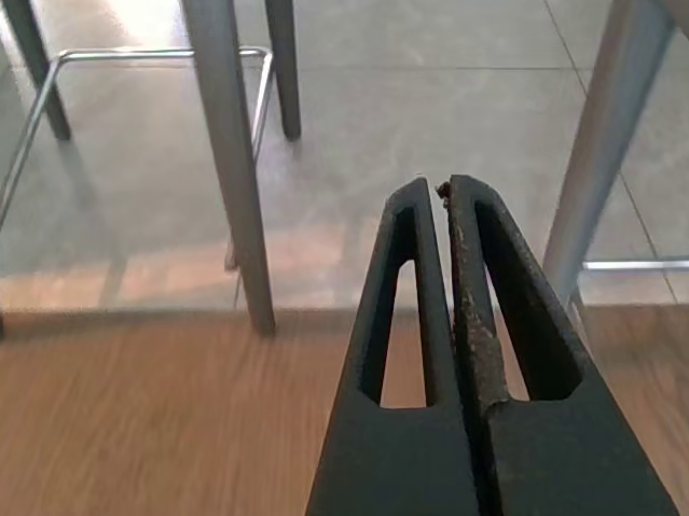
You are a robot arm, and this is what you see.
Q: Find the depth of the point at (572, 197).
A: About 67.9cm.
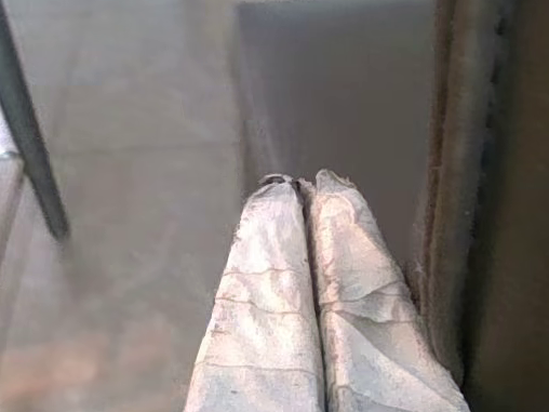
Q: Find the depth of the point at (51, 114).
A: About 149.3cm.
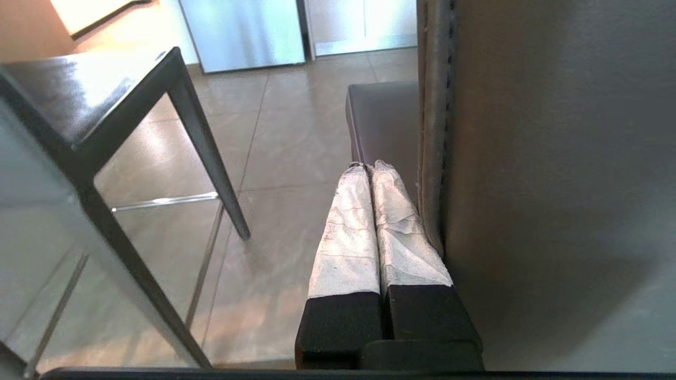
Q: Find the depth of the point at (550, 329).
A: About 10.2cm.
